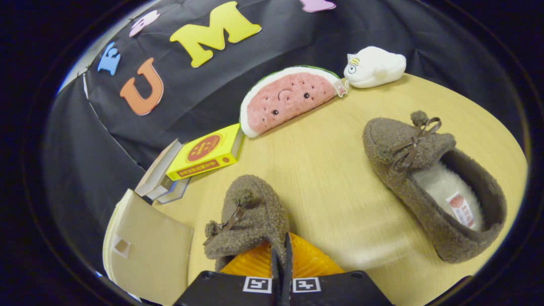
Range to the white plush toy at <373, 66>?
29.5 cm from the camera.
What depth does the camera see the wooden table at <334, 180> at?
21.7 cm.
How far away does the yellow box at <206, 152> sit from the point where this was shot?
It's about 44.9 cm away.
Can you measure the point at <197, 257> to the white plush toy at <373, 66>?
Somewhere around 64.0 cm.
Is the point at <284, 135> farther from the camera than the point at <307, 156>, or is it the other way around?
the point at <284, 135>
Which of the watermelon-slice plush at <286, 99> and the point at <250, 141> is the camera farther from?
The point at <250, 141>, I'd say.
